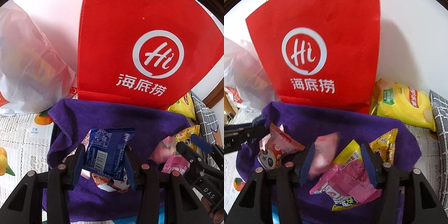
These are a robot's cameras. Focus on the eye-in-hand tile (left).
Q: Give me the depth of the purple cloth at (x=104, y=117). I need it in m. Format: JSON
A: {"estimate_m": 0.216}
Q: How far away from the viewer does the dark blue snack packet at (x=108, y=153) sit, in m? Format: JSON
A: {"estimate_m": 0.104}
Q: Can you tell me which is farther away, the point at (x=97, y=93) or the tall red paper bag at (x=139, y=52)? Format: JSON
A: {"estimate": "point at (x=97, y=93)"}
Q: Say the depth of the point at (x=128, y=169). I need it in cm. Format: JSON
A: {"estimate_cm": 8.2}
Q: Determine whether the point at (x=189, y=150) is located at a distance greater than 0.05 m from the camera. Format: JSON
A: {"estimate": true}
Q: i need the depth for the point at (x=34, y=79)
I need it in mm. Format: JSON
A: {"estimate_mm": 120}
